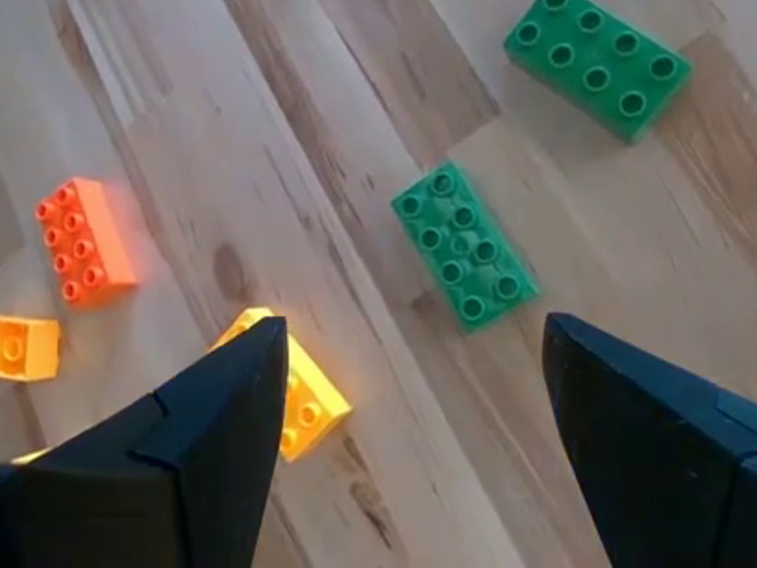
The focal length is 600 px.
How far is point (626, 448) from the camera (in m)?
0.08
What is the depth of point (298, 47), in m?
0.30
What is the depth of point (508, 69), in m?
0.26
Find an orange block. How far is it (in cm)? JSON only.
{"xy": [91, 265], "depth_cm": 31.6}
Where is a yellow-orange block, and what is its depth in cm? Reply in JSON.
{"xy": [313, 404], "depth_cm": 26.0}
